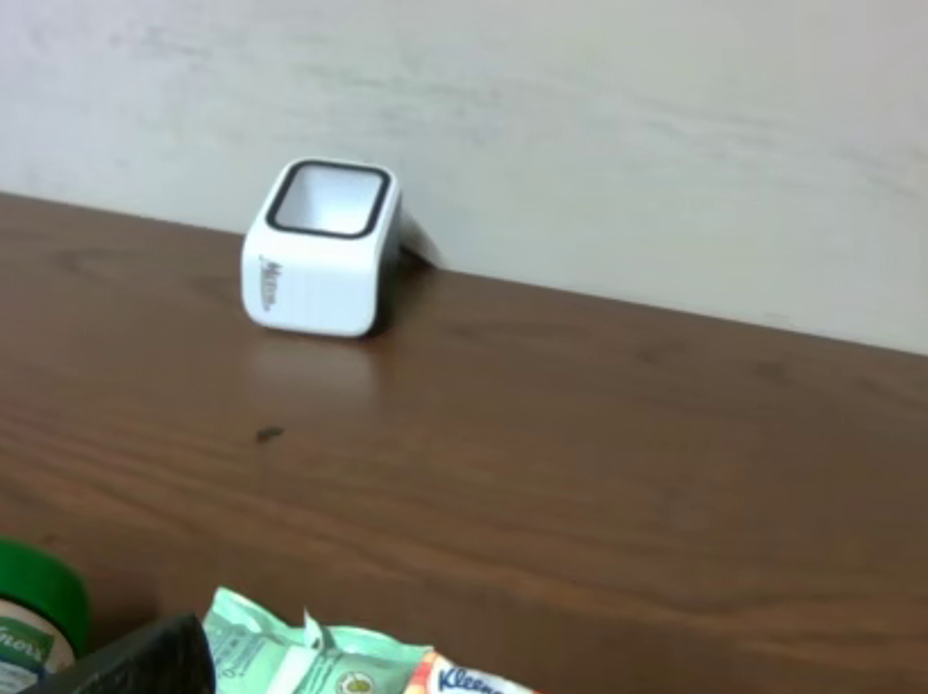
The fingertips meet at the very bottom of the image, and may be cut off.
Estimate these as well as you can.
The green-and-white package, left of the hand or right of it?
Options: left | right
left
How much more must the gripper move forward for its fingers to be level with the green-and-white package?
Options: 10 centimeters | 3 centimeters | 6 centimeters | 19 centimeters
10 centimeters
